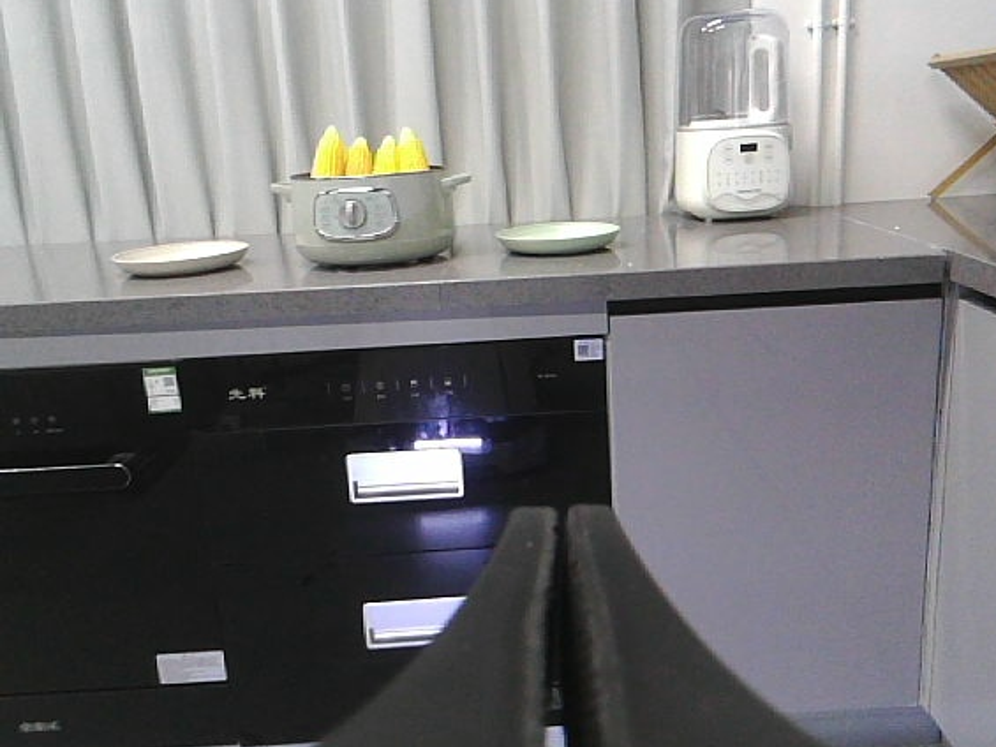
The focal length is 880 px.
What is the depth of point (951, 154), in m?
1.756
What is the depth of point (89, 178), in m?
1.771
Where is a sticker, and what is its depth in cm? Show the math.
Pixel: (194, 666)
Opposite edges: (158, 670), (225, 665)
Apparent size = √((225 - 158)² + (670 - 665)²) = 67 px
Real size ≈ 9.8 cm
Distance = focal length · real size / apparent size = 880 · 9.8 / 67 = 128.7 cm
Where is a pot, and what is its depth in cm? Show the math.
Pixel: (362, 221)
Opposite edges: (293, 222), (451, 213)
Apparent size = √((451 - 293)² + (222 - 213)²) = 158 px
Real size ≈ 22.8 cm
Distance = focal length · real size / apparent size = 880 · 22.8 / 158 = 127.0 cm
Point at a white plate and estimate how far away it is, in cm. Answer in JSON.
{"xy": [201, 256], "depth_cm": 129.7}
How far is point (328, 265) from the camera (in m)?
1.284
